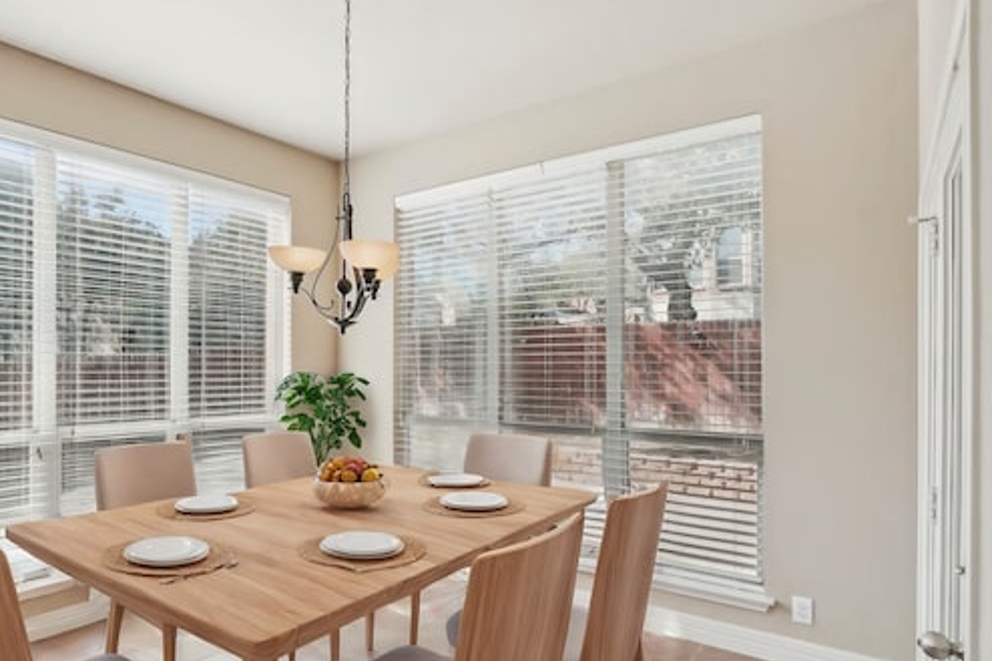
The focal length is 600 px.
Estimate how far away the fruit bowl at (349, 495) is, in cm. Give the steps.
Edges: (313, 491), (384, 491)
True size ≈ 25.4 cm
Apparent size = 384 - 313 = 71 px
Distance from the camera = focal length × true size / apparent size = 600 × 25.4 / 71 = 214.6 cm
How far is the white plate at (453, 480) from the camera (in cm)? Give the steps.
Edges: (426, 480), (486, 480)
True size ≈ 25.8 cm
Apparent size = 486 - 426 = 60 px
Distance from the camera = focal length × true size / apparent size = 600 × 25.8 / 60 = 258.0 cm
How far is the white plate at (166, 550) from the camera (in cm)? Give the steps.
Edges: (122, 552), (210, 552)
True size ≈ 23.8 cm
Apparent size = 210 - 122 = 88 px
Distance from the camera = focal length × true size / apparent size = 600 × 23.8 / 88 = 162.3 cm
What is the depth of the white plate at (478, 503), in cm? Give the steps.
Edges: (438, 501), (509, 501)
True size ≈ 25.8 cm
Apparent size = 509 - 438 = 71 px
Distance from the camera = focal length × true size / apparent size = 600 × 25.8 / 71 = 218.0 cm
